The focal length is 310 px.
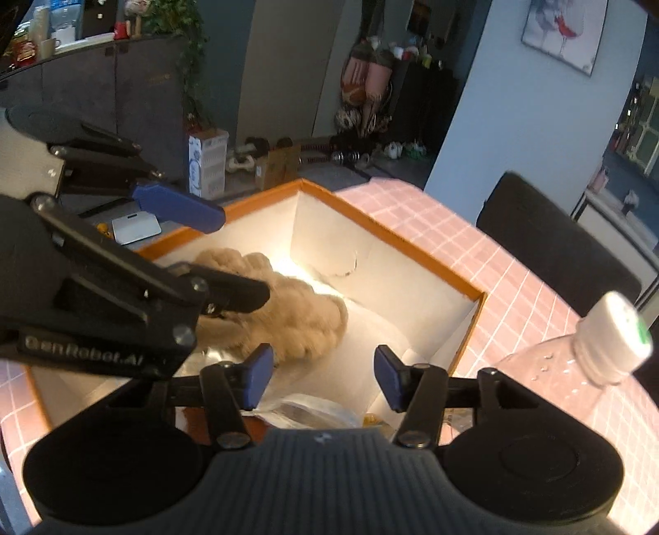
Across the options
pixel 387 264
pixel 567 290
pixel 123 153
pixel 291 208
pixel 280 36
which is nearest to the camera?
pixel 123 153

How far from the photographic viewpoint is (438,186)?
189.2cm

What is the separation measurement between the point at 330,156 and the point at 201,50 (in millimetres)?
1444

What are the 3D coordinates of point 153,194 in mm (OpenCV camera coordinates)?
(-81, -39, 125)

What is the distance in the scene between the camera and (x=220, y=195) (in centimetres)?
177.8

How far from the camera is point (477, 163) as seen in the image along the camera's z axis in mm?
1624

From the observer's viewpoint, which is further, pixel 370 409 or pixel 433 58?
pixel 433 58

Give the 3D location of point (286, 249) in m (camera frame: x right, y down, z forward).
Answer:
(-0.046, -0.033, 0.357)

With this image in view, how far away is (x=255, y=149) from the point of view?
1850 millimetres

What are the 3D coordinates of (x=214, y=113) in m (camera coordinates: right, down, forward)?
(-0.735, -1.081, 1.738)

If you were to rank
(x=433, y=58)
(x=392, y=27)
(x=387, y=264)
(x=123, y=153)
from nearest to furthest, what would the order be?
1. (x=123, y=153)
2. (x=387, y=264)
3. (x=392, y=27)
4. (x=433, y=58)

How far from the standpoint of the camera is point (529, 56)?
1078 mm

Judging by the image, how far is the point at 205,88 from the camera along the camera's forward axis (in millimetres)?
1445

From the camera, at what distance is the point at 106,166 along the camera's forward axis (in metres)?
0.104

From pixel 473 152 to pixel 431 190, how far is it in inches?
16.67

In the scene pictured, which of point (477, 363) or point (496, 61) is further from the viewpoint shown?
point (496, 61)

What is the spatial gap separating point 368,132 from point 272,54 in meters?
1.144

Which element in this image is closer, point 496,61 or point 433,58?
point 496,61

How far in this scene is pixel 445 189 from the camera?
186.2cm

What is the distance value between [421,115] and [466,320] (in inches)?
125.93

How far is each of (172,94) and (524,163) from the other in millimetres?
1906

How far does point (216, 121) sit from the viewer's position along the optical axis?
1791 millimetres

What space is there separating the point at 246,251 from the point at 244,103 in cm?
201.3
